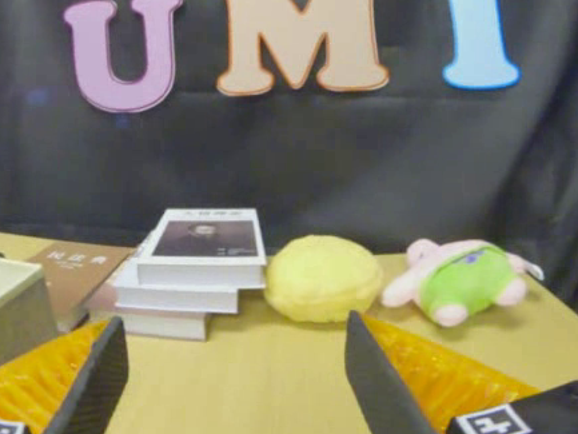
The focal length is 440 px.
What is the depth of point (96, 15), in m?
1.07
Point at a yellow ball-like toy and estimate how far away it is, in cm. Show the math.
Location: (326, 274)
Edges: (265, 275), (383, 283)
Size in the image = √((383 − 265)² + (283 − 275)²) = 118 px
Real size ≈ 17.1 cm
Depth = focal length × real size / size in the image = 440 × 17.1 / 118 = 63.8 cm
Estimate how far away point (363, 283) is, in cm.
57.5
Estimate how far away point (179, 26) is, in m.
1.04
